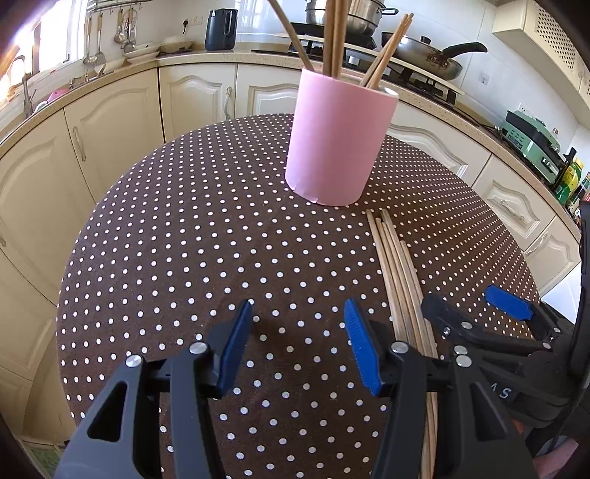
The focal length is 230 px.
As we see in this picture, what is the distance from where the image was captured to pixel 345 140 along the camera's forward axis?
153mm

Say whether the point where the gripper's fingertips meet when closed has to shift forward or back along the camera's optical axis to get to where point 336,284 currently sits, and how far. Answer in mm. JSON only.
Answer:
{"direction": "forward", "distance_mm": 20}

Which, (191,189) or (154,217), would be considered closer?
(154,217)

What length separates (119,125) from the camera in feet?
1.843

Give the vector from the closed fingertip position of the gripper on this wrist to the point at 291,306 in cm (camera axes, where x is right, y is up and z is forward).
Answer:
(-0.3, -0.2, 0.6)

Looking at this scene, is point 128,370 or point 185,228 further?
point 185,228

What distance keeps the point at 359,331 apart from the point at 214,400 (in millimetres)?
83

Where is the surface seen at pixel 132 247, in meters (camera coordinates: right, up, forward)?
(-0.125, -0.001, 0.139)

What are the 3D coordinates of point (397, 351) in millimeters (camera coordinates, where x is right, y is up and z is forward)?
(38, -39, 73)

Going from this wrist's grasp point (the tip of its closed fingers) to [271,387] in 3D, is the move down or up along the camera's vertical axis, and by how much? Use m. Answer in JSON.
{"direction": "down", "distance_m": 0.040}

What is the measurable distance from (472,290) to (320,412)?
0.580 ft

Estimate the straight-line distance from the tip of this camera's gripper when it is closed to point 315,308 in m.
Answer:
0.014

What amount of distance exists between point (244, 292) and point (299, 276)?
38 millimetres

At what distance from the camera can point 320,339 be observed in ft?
0.411

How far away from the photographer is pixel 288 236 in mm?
171

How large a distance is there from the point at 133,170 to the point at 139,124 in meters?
0.771

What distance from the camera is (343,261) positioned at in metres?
0.164

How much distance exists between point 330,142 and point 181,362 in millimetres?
163

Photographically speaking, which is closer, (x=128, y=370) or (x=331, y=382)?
(x=128, y=370)

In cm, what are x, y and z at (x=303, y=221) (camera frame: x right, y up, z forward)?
(0.5, 2.1, 18.4)

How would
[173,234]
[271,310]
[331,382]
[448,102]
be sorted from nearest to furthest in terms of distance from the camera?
1. [331,382]
2. [271,310]
3. [173,234]
4. [448,102]

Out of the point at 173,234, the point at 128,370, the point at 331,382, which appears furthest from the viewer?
the point at 173,234

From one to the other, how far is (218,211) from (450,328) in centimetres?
18.4

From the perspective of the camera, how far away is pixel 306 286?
0.147m

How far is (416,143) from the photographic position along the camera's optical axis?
53.1 cm

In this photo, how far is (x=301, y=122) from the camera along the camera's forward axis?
159 mm

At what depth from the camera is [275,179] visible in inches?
8.43
